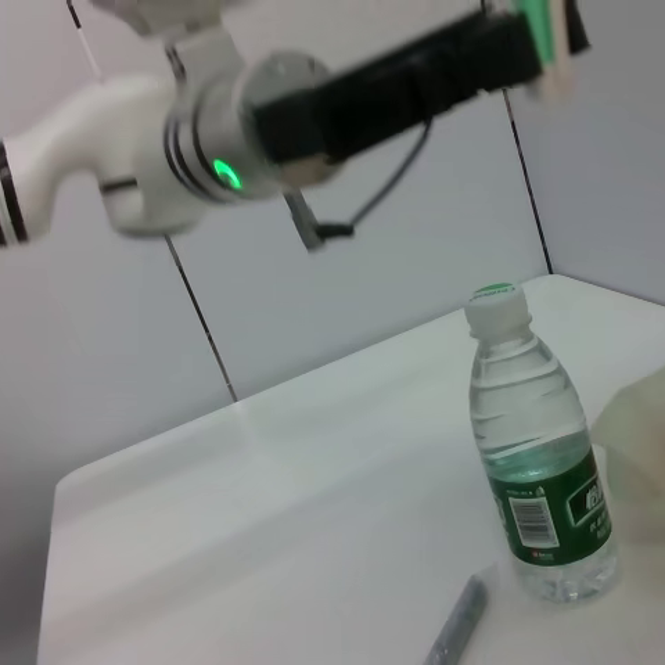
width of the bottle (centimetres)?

It measures about 5.8 centimetres.

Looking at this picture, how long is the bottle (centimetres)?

It's 17.9 centimetres long.

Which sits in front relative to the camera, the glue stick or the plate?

I'd say the glue stick.

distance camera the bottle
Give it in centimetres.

43.6 centimetres.

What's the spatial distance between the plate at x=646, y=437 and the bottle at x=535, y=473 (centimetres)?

It comes to 13.0 centimetres.

